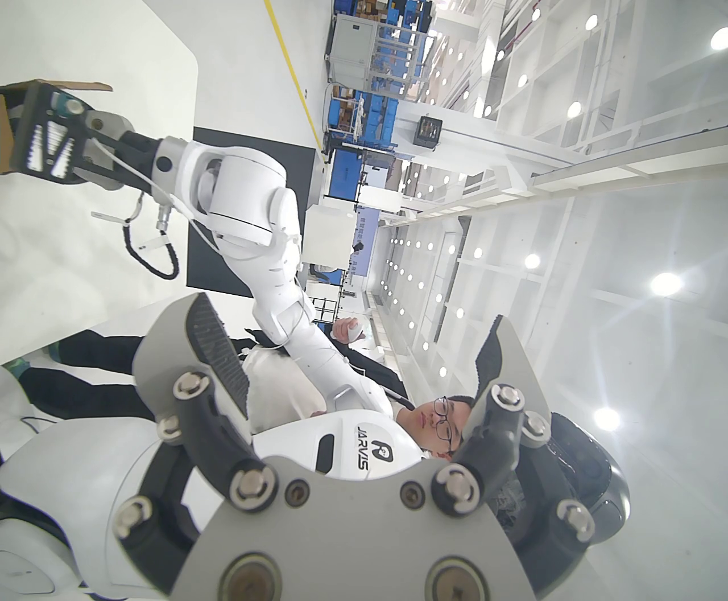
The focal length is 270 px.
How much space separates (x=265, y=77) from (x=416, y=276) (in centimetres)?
632.7

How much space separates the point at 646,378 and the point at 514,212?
12.807ft

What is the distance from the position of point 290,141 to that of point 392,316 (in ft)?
18.710

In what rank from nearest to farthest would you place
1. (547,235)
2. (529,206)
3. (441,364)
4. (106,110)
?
(106,110) → (547,235) → (529,206) → (441,364)

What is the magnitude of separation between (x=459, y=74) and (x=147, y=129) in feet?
26.868

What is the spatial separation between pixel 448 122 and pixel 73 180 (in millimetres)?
6754

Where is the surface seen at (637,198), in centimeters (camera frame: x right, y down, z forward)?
(409.3, -154.0, 362.5)

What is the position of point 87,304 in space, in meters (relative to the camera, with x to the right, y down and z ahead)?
(-0.482, 0.001, 0.462)

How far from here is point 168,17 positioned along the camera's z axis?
4.080 ft

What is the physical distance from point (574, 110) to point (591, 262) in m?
2.724

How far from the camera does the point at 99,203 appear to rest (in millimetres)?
453

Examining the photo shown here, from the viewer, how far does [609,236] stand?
12.762ft

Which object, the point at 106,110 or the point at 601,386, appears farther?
the point at 601,386

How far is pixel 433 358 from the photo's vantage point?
7141mm

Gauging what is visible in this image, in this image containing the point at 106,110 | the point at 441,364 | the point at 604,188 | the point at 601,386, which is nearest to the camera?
the point at 106,110

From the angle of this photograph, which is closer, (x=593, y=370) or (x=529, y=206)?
(x=593, y=370)

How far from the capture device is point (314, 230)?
51.09 inches

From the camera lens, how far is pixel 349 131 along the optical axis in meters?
6.410

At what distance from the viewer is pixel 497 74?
584.0 centimetres

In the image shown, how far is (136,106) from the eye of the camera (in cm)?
48.3

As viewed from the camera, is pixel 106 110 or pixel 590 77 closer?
pixel 106 110

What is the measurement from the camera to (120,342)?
1.071 m

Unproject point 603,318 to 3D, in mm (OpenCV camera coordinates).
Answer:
(3619, 203, 3778)
